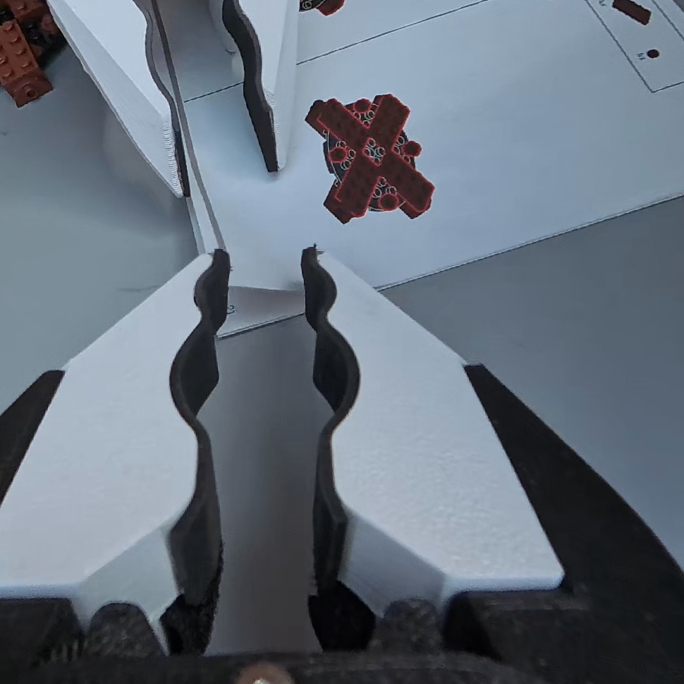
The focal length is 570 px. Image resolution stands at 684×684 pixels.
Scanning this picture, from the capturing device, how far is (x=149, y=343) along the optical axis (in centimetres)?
9.8

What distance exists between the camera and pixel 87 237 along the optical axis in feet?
0.608

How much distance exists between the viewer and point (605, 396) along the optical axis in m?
0.160

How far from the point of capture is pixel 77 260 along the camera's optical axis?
18.2cm

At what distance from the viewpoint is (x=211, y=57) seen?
207 millimetres

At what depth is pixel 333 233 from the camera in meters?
0.180

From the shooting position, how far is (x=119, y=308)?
0.577ft

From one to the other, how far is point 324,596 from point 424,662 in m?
0.096

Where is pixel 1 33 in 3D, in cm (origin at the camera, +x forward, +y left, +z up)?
(20.7, 14.0, 12.6)

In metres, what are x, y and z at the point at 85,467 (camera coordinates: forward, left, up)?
(0.075, 0.035, -0.017)

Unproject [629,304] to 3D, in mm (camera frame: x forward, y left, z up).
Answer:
(167, -77, 11)

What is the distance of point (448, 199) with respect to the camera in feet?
0.594

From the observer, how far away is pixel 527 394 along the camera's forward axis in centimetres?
16.1
